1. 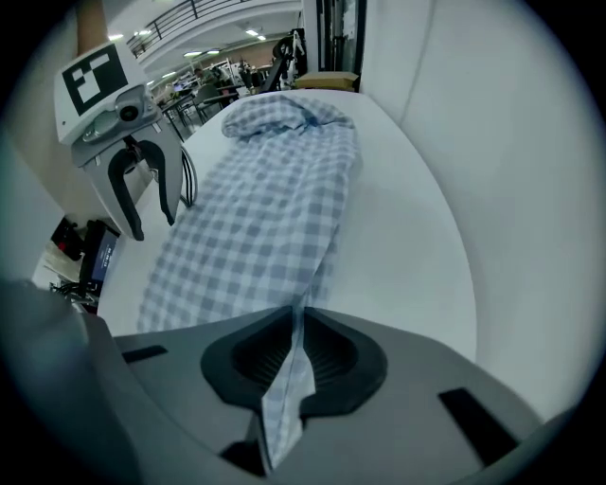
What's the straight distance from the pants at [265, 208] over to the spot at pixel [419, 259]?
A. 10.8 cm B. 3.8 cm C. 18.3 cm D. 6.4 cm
C.
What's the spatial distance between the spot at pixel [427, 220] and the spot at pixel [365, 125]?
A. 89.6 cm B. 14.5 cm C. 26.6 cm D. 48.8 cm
C.
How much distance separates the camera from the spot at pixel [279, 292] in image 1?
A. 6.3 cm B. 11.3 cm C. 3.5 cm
B.
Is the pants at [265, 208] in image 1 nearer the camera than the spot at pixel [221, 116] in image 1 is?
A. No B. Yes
B.
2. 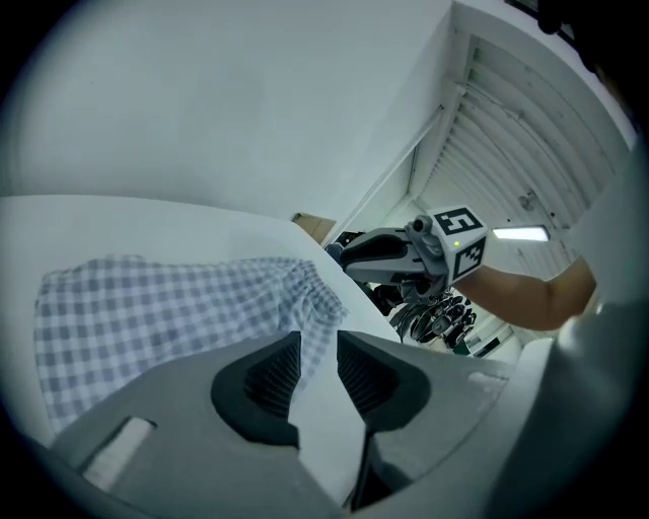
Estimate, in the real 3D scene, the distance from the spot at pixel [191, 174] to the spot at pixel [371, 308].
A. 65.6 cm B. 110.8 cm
A.
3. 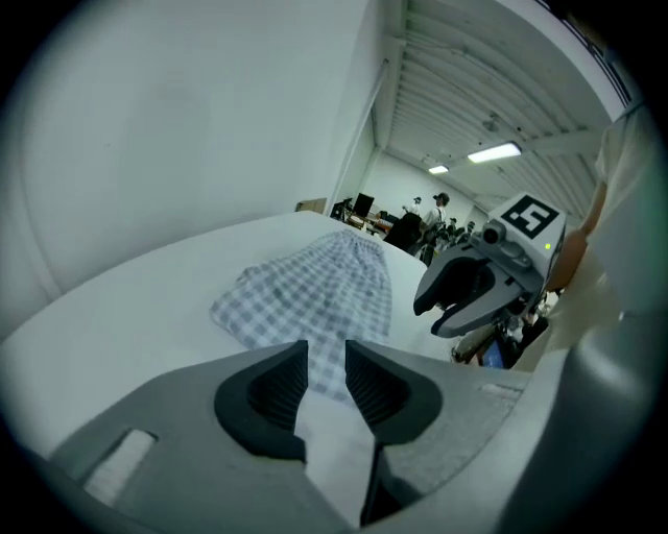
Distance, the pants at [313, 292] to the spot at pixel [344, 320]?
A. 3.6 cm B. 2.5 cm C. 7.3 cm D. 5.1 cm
C.
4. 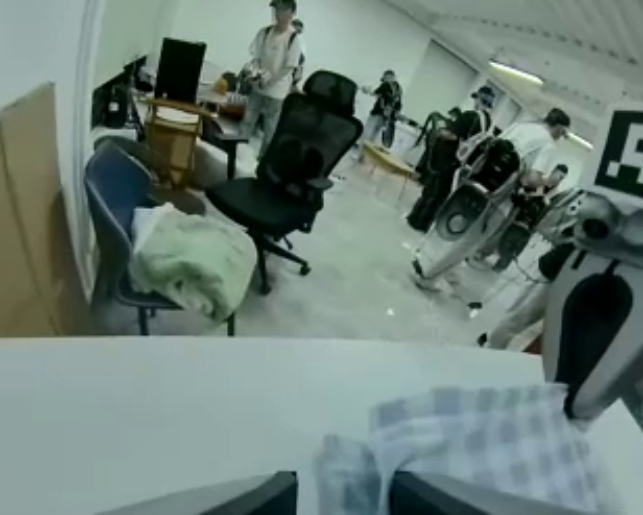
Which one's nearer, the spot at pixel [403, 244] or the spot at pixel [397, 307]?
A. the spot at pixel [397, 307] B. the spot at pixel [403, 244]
A.
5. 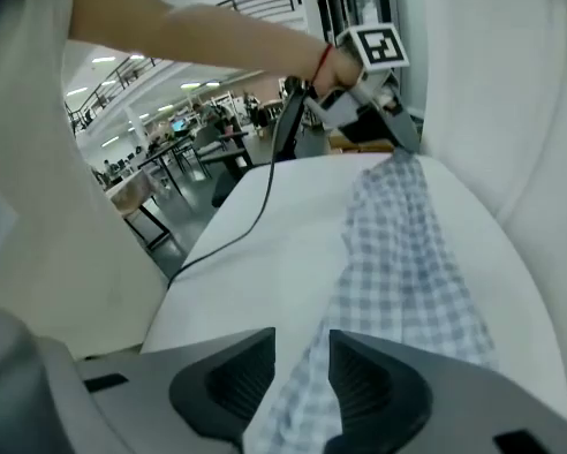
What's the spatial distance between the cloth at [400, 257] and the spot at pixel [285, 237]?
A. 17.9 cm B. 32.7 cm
A.
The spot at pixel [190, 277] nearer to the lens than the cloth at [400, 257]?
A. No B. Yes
A.
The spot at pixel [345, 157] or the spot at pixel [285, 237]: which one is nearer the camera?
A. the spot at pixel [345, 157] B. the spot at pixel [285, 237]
B.
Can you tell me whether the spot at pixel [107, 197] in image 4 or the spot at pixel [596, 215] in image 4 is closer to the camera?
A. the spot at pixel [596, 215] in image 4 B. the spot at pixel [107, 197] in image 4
A.
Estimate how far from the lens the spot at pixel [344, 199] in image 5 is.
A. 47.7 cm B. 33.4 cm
B.
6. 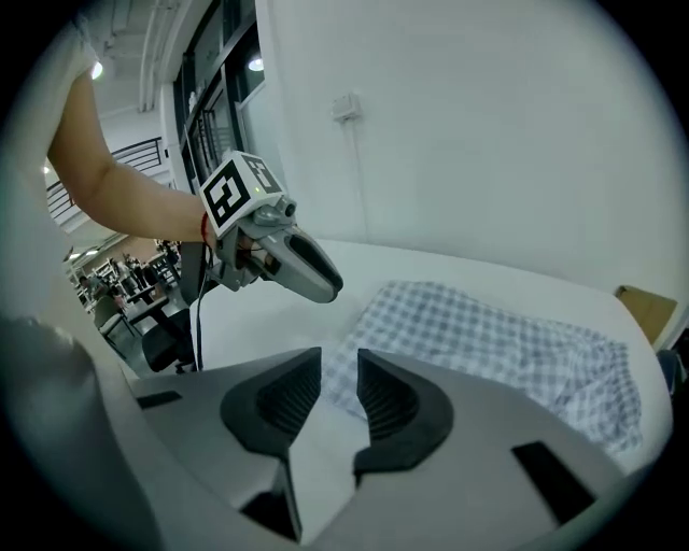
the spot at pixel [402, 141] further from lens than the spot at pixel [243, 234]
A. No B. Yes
B.
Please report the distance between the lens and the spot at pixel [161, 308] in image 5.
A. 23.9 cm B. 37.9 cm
A.
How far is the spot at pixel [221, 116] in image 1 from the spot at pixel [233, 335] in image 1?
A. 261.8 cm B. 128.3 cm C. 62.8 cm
C.
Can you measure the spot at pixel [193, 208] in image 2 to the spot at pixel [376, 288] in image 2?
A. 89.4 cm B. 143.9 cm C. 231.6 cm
C.
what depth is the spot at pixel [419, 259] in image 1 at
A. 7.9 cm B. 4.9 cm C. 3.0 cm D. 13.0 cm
D.
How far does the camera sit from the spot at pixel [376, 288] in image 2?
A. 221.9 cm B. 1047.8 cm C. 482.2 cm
A.
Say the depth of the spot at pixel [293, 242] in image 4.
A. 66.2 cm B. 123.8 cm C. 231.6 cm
C.
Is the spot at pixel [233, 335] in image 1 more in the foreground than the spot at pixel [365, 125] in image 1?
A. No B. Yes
B.
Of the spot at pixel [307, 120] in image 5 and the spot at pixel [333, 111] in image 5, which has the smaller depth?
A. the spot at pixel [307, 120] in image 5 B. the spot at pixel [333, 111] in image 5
B.
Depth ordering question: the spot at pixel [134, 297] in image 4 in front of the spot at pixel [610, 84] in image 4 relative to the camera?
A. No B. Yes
B.
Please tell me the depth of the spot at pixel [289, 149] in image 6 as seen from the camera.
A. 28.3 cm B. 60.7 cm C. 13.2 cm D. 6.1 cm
B.
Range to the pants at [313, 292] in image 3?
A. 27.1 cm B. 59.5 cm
A.
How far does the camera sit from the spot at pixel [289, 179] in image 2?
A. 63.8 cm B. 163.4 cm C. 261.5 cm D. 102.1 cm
A.
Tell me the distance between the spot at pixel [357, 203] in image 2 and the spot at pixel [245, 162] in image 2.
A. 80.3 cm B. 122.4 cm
B.
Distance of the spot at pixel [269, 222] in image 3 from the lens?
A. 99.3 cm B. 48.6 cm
B.
